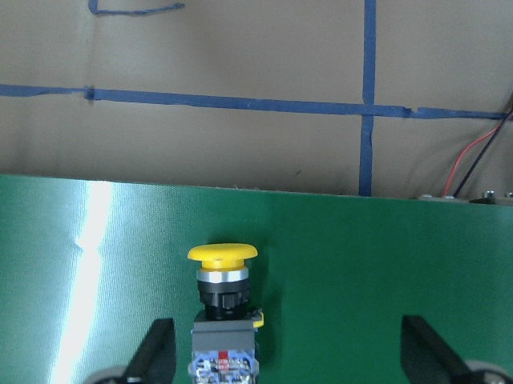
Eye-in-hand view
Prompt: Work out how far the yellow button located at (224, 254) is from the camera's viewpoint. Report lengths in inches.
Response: The depth is 8.2 inches.

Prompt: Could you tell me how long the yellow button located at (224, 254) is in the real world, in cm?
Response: Approximately 3.9 centimetres.

